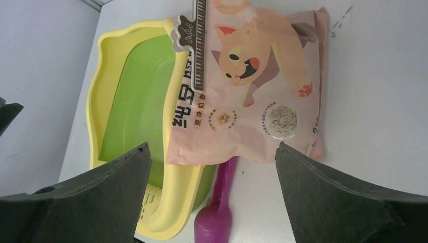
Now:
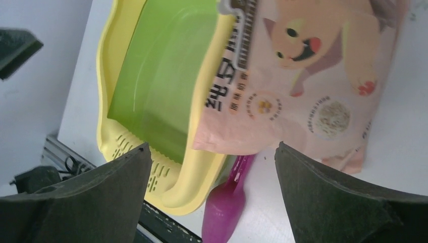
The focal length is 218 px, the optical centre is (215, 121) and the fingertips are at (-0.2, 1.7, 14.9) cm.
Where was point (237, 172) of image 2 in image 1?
[220, 192]
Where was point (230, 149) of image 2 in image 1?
[200, 159]
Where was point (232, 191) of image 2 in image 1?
[216, 209]
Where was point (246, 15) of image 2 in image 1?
[195, 49]
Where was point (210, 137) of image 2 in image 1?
[180, 150]
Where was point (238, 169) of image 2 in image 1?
[221, 189]
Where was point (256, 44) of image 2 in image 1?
[208, 70]
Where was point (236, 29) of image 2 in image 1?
[189, 60]
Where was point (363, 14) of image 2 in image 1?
[286, 35]
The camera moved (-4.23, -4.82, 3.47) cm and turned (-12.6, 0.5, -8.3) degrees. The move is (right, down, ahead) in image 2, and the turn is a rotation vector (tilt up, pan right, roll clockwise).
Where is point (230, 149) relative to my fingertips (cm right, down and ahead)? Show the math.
Same point in image 1: (200, 159)
Lens distortion: small
Without the rotation = (200, 159) rotated by (12.6, -0.5, 8.3) degrees = (196, 108)
Shift in y = 108 - 149 = -41 px
Pixels from centre = 108 - 121 = -13 px
Depth = (focal length × move down - pixels from centre × move ahead) / shift = (218 × (-4.82) - (-13) × 3.47) / (-41) = (-1050.76 - (-45.11)) / (-41) = -1005.65 / (-41) = 24.5 cm
Right of the camera = (x - centre x) × depth / focal length = (230 - 215) × 24.5 / 218 = 1.7 cm
Down from the camera = (y - centre y) × depth / focal length = (149 - 121) × 24.5 / 218 = 3.1 cm
From the fingertips = (right, down, depth) - fingertips = (1.7, 3.1, 24.5) - (-0.2, 1.7, 14.9) = (1.9, 1.4, 9.6) cm
Would the fingertips close on that exact spot? no
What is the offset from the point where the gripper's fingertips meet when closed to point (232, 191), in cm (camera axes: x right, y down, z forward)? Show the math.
Same point in image 1: (216, 209)
Lens distortion: small
Without the rotation = (216, 209) rotated by (12.6, -0.5, 8.3) degrees = (205, 156)
Shift in y = 156 - 191 = -35 px
Pixels from centre = 156 - 121 = 35 px
Depth = (focal length × move down - pixels from centre × move ahead) / shift = (218 × (-4.82) - 35 × 3.47) / (-35) = (-1050.76 - 121.45) / (-35) = -1172.21 / (-35) = 33.5 cm
Right of the camera = (x - centre x) × depth / focal length = (232 - 215) × 33.5 / 218 = 2.6 cm
Down from the camera = (y - centre y) × depth / focal length = (191 - 121) × 33.5 / 218 = 10.8 cm
From the fingertips = (right, down, depth) - fingertips = (2.6, 10.8, 33.5) - (-0.2, 1.7, 14.9) = (2.8, 9.1, 18.6) cm
Would the fingertips close on that exact spot? no
